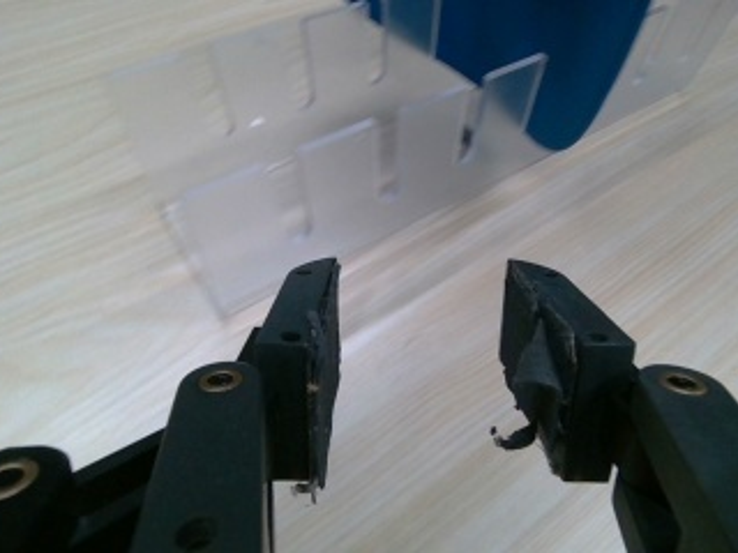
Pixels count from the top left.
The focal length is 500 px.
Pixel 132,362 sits 18.4 cm from the camera.
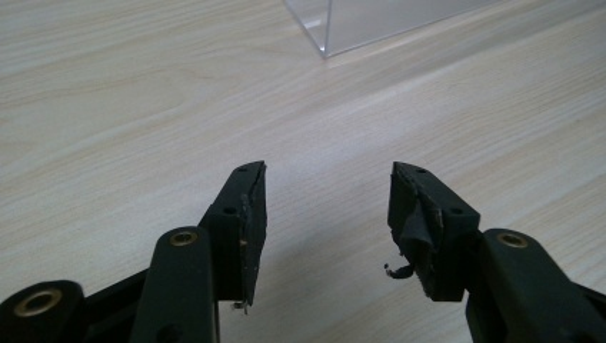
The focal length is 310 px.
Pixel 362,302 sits 12.2 cm from the camera.
